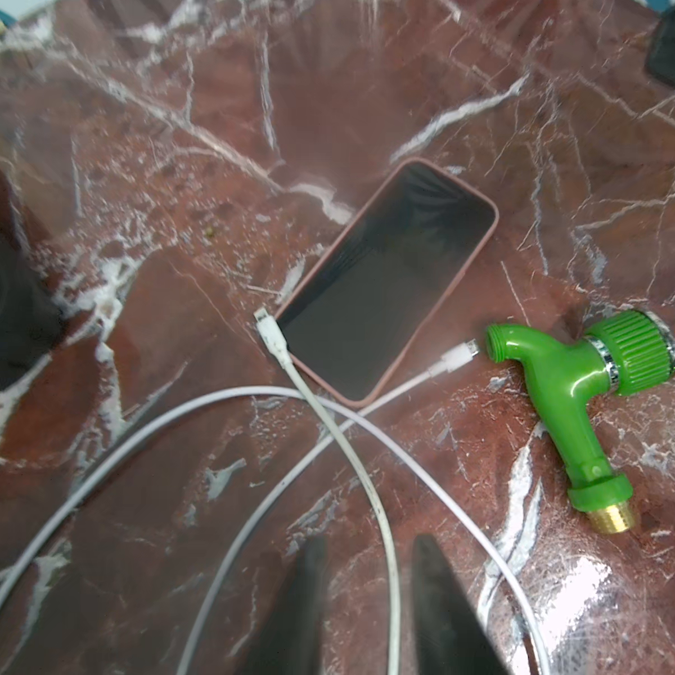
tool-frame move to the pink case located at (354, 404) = left: 0.7 cm, down: 3.7 cm, forward: 10.6 cm
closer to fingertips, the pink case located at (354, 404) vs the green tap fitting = the pink case
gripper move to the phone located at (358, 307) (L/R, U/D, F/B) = left: 0.5 cm, up: 0.1 cm, forward: 14.4 cm
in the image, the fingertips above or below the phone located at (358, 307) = below
